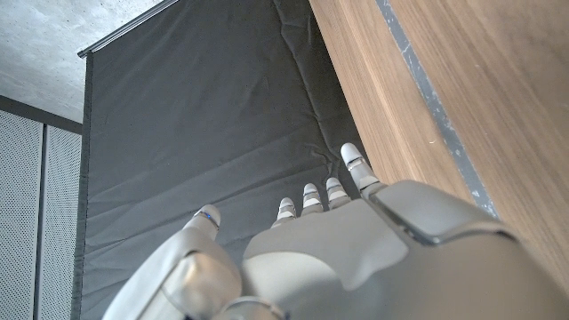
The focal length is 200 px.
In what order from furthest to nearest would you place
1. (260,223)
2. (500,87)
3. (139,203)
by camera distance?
(139,203) → (260,223) → (500,87)

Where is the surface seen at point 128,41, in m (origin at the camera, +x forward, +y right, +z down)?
(0.763, -0.585, -0.439)

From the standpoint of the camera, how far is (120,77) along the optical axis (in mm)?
720

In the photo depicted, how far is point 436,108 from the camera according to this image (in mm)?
198

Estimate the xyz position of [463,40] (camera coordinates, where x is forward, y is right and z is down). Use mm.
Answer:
(151, 140, -87)

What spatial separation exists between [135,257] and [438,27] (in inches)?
28.14

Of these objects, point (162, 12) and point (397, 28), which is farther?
point (162, 12)

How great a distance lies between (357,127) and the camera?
1.491 ft

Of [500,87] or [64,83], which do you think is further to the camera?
[64,83]

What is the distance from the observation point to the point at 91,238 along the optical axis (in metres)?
0.57

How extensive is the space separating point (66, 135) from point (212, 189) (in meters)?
1.33

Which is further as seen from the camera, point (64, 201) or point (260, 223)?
point (64, 201)

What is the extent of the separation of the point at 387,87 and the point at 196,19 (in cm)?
70.4

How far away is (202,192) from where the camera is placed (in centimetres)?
53.0

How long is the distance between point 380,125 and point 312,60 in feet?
0.99

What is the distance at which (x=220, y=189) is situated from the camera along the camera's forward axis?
52.0 centimetres

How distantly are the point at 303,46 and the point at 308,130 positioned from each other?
0.761 ft

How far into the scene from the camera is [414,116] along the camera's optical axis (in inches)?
9.38

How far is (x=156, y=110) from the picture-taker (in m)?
0.64

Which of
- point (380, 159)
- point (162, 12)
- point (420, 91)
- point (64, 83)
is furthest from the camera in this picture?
point (64, 83)

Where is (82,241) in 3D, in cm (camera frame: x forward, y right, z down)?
(57.9, -58.0, 20.5)

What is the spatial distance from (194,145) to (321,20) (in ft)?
1.50

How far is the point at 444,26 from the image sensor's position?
163 millimetres
